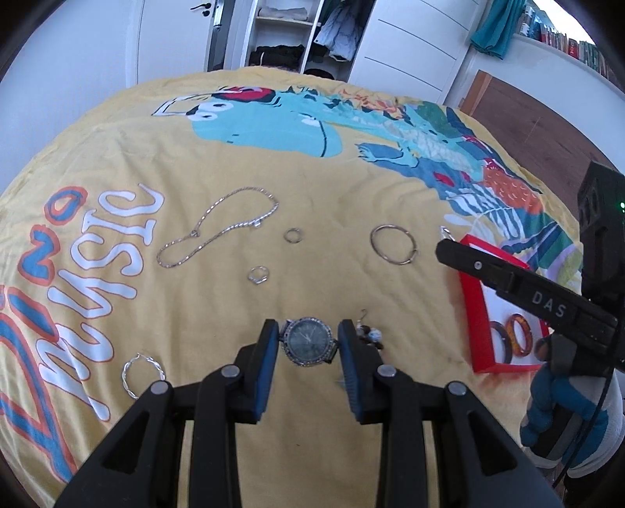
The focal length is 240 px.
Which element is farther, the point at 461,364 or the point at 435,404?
the point at 461,364

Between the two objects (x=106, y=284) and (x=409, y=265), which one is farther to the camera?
(x=409, y=265)

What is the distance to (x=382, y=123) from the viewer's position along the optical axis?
0.631 metres

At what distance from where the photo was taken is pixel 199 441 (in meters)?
0.045

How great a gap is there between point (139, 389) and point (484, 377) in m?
0.366

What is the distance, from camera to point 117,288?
7.01 inches

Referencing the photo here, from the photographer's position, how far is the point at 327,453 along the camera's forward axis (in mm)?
146

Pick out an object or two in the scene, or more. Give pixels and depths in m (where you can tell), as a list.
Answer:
- watch (309, 340): 0.110 m
- yellow bedspread (332, 187): 0.348 m
- teal cloth (495, 27)

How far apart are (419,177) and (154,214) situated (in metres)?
0.484

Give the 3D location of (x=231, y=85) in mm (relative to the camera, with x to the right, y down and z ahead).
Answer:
(-266, -610, 623)

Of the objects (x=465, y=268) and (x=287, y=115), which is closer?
(x=465, y=268)

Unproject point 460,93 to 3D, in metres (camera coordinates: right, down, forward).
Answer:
(1.047, -1.178, 1.094)

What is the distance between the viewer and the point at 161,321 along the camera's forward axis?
17.8cm

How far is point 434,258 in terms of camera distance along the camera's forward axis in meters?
0.315

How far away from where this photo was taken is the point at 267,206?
296 mm

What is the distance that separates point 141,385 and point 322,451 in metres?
0.154

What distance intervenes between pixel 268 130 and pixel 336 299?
1.229 feet

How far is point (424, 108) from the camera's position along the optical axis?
86.8 centimetres
